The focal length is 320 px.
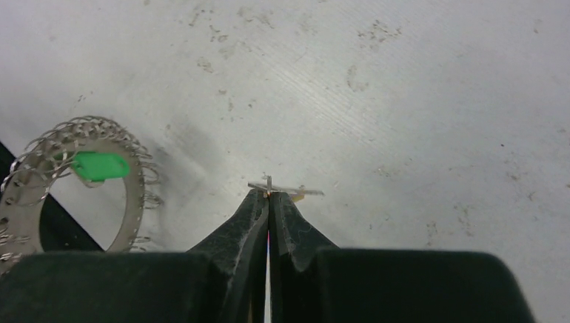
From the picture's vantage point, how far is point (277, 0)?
31.3 cm

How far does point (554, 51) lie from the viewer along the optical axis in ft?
0.89

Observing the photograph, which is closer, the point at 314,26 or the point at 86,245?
the point at 314,26

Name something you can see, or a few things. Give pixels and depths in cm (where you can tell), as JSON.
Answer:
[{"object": "green-headed key", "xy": [100, 165], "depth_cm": 22.6}, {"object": "keyring", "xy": [134, 194]}]

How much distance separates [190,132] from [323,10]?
6.99 inches

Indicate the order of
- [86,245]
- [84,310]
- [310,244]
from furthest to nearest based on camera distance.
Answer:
[86,245]
[310,244]
[84,310]

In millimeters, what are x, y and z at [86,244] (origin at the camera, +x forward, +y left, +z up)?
(349, 220, -92)

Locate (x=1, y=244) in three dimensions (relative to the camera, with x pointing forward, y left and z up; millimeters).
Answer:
(177, 162, -48)

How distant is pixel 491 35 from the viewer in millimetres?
280

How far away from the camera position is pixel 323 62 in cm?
30.5

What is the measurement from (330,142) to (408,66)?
0.10 m

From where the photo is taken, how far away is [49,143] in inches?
7.91

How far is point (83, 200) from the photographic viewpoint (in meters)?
0.35

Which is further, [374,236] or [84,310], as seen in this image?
[374,236]

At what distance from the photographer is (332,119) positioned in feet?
0.99

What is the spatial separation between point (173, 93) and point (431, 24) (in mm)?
258

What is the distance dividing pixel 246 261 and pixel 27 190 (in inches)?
7.43

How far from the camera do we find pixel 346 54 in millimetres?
301
